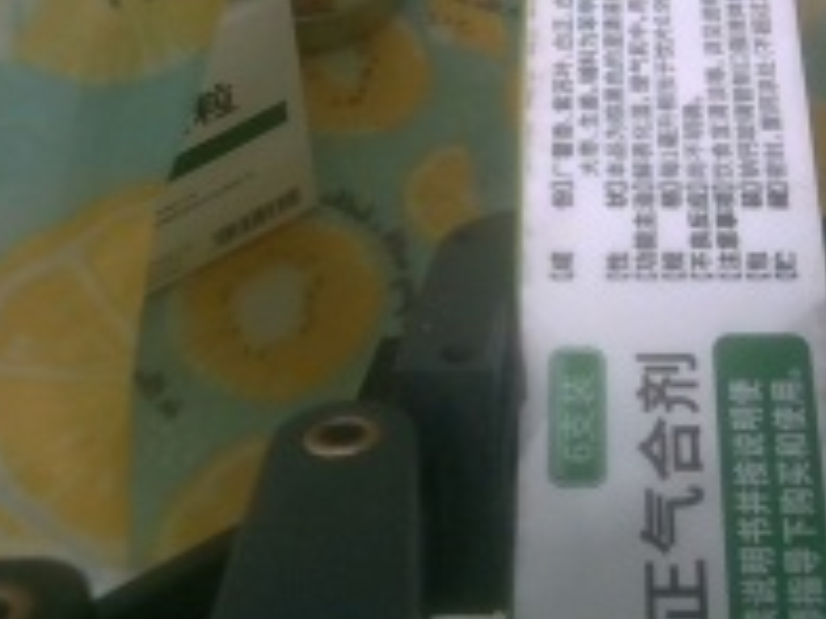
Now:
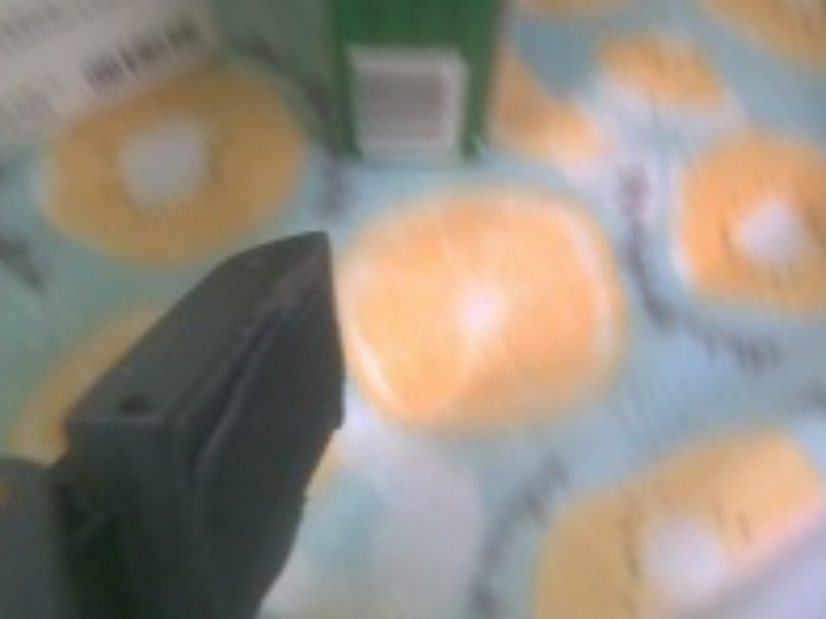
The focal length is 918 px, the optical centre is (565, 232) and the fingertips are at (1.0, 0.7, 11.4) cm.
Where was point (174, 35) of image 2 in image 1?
[282, 200]
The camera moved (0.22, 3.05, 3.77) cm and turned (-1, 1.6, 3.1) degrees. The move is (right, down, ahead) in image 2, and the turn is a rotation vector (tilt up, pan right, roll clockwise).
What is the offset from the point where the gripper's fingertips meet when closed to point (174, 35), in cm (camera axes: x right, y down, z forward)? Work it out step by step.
In image 1: (282, 200)
Lens distortion: small
With the camera's turn undone = (282, 200) rotated by (1, -1.6, -3.1) degrees = (252, 200)
Disparity in y = 200 − 35 = 165 px
Pixels from centre = 200 − 232 = -32 px
Depth = (focal length × move down − pixels from centre × move ahead) / disparity = (918 × 3.05 − (-32) × 3.77) / 165 = (2799.9 − (-120.64)) / 165 = 2920.54 / 165 = 17.7 cm
Right of the camera = (x − centre x) × depth / focal length = (174 − 565) × 17.7 / 918 = -7.5 cm
Down from the camera = (y − centre y) × depth / focal length = (35 − 232) × 17.7 / 918 = -3.8 cm
From the fingertips = (right, down, depth) − fingertips = (-7.5, -3.8, 17.7) − (1.0, 0.7, 11.4) = (-8.5, -4.5, 6.3) cm
If I closed now, would that point be between the fingertips? no
